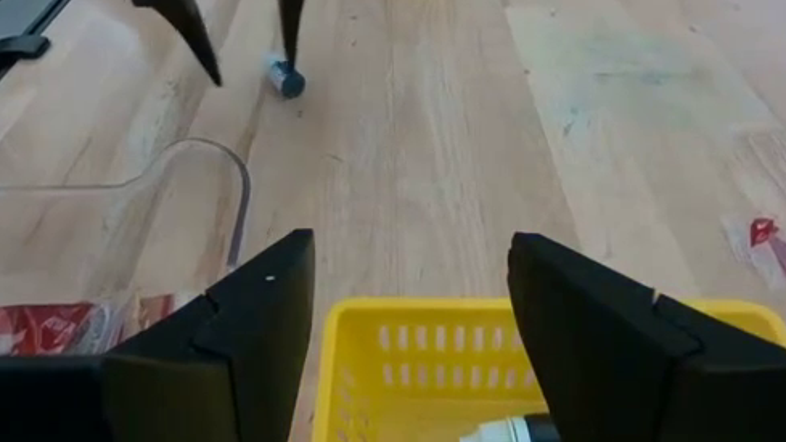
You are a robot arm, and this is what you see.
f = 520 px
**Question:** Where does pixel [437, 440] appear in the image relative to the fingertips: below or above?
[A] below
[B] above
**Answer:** A

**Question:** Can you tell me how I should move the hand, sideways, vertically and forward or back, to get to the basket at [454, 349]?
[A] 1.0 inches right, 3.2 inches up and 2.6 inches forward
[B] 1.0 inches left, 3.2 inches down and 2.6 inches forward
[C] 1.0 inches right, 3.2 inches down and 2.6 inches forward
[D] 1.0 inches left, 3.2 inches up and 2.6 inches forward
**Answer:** C

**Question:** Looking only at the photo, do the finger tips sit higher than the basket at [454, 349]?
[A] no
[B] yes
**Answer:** B

